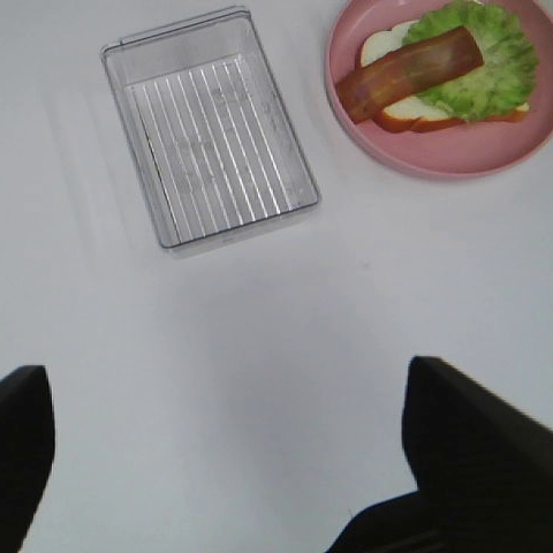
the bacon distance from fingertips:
0.44 m
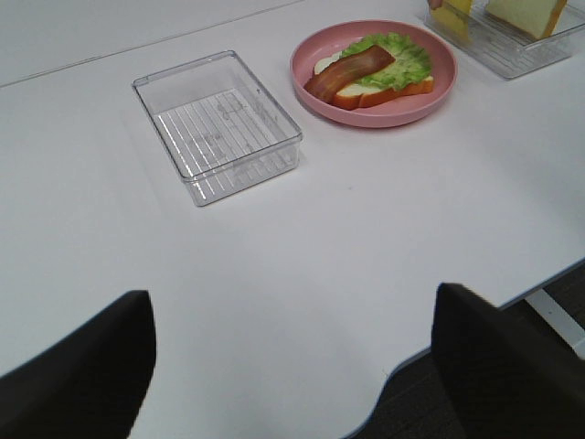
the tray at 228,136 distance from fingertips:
0.44 m
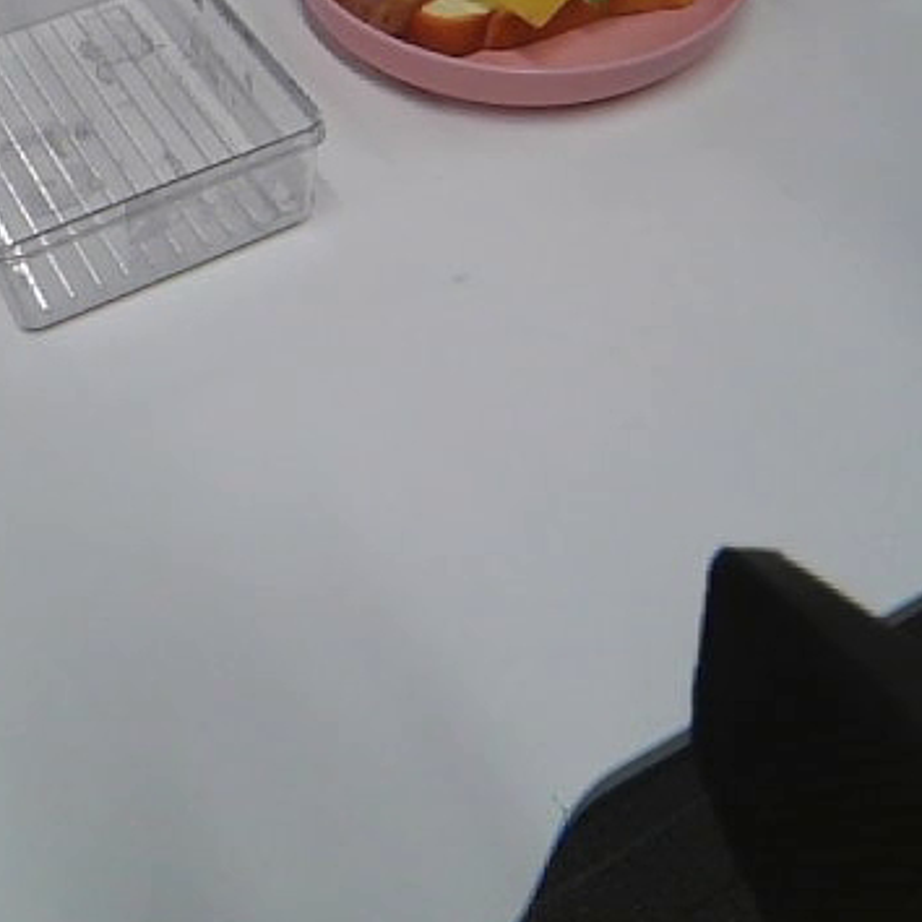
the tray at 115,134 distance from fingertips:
0.44 m
